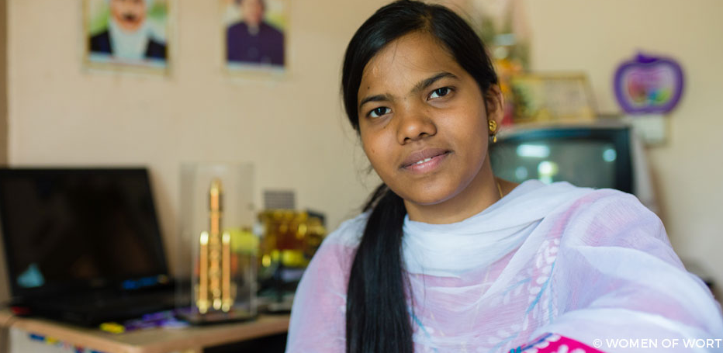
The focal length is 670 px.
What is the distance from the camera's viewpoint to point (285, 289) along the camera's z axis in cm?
213

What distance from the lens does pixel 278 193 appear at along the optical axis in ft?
7.31

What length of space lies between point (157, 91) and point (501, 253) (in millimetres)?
1488

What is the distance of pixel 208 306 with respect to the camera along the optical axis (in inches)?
70.2

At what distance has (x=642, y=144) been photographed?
2736mm

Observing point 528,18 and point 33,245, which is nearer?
point 33,245

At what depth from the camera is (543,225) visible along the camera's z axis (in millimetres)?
1132

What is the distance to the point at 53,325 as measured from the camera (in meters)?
1.68

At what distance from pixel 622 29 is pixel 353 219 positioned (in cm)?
202

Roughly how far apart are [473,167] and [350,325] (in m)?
0.39

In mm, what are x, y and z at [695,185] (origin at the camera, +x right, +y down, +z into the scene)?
(1361, 38, 2726)

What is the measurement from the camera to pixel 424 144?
1119 millimetres

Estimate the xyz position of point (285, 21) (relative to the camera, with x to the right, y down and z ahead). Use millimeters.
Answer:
(-303, -615, 2630)

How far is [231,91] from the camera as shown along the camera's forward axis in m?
2.46

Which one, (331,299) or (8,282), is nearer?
(331,299)

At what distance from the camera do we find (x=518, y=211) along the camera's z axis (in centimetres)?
116

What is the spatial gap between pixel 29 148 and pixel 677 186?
7.98ft

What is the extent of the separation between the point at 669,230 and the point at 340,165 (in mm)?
1389

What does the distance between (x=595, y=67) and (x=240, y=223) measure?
6.06 ft

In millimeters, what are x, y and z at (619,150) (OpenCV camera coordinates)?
(955, -95, 2473)

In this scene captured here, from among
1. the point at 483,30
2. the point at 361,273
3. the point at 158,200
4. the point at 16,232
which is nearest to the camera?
the point at 361,273

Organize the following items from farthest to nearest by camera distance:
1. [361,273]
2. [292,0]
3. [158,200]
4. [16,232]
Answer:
[292,0] → [158,200] → [16,232] → [361,273]

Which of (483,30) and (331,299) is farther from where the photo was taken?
(483,30)
